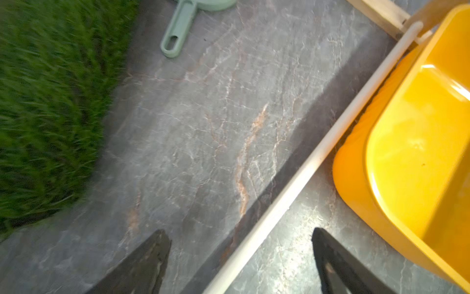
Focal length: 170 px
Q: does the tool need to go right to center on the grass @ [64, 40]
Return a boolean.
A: false
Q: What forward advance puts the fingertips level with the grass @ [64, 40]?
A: 0.109 metres or so.
